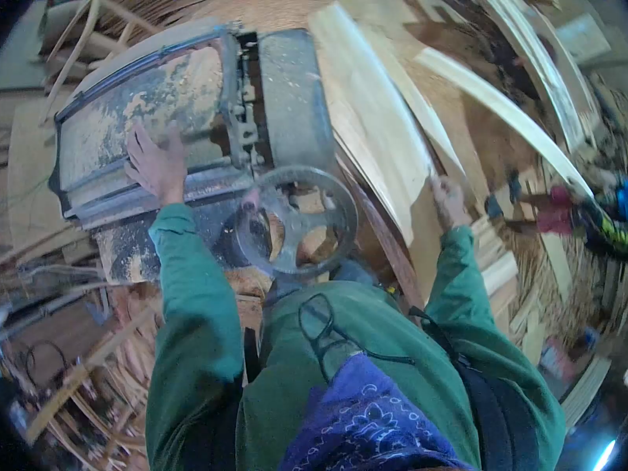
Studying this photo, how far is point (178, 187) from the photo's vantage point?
0.353 meters

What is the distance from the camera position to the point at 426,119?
116.0 cm

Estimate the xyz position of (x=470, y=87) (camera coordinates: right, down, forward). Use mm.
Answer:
(703, -664, 766)

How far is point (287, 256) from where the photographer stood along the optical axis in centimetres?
46.4

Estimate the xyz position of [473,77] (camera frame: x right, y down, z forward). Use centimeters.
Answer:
(74.5, -73.9, 76.7)

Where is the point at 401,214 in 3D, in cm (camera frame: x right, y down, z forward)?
(20.6, -4.9, 54.1)

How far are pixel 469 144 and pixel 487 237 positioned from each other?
631mm

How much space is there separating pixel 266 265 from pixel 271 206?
0.112 metres

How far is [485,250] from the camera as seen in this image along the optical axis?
1.061 metres

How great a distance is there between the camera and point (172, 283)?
1.049 feet

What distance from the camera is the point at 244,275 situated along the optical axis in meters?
1.240

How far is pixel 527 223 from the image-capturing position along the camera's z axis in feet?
4.407

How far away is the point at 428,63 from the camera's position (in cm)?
83.3

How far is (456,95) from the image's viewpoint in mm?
1129

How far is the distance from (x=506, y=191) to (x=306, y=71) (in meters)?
1.724
